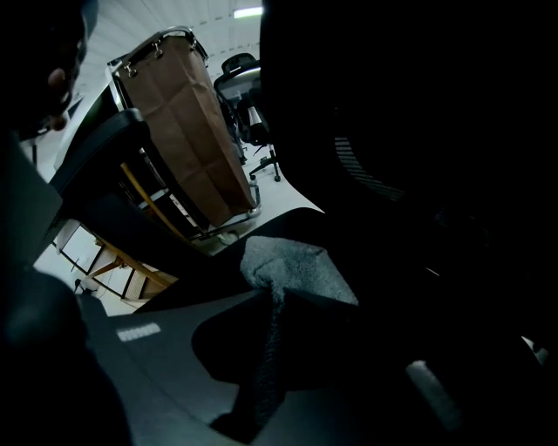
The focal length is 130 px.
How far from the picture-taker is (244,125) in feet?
3.29

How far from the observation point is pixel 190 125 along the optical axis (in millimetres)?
380

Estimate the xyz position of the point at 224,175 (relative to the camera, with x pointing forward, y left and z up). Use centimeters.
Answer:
(54.4, 24.9, 21.1)

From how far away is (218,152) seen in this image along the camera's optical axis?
1.545ft

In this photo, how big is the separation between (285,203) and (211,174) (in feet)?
2.03

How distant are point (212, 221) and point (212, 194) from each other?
14.4 centimetres

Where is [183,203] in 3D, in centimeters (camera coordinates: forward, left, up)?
(52.9, 45.1, 8.9)

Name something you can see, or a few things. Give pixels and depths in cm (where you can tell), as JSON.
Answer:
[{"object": "grey cloth", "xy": [292, 269]}, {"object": "brown bag", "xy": [196, 131], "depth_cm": 40.1}, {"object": "dark seat", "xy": [401, 288]}]

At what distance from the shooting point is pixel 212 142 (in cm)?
44.1

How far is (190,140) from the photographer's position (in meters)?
0.42

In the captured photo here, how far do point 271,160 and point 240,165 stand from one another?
845mm

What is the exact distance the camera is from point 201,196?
21.82 inches

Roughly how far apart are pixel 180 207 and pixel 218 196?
189mm

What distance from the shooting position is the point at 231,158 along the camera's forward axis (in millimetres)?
540

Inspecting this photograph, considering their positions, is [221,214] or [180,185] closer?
[180,185]

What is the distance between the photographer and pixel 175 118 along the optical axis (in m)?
0.34
